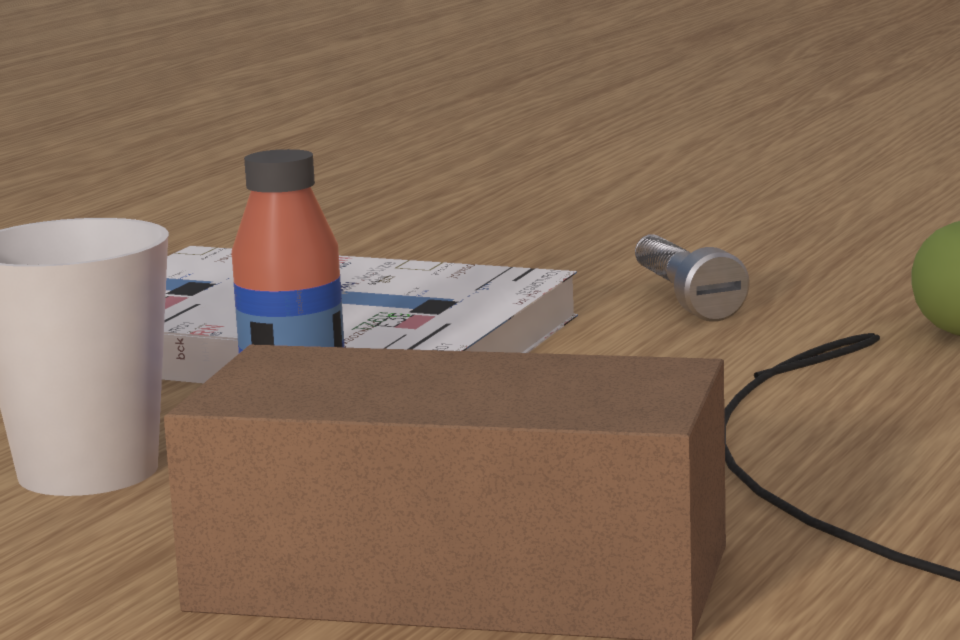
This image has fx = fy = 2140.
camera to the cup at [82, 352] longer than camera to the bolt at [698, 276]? no
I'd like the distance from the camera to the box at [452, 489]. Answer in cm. ~75.6 centimeters
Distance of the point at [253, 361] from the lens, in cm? ~83.6 centimeters
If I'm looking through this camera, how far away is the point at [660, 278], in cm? ~123.5 centimeters
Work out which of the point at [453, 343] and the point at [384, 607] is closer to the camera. the point at [384, 607]
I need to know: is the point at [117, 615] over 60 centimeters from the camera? yes
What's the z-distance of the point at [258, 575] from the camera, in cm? ~78.4 centimeters
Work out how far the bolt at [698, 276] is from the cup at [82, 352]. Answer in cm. ~36.8 centimeters
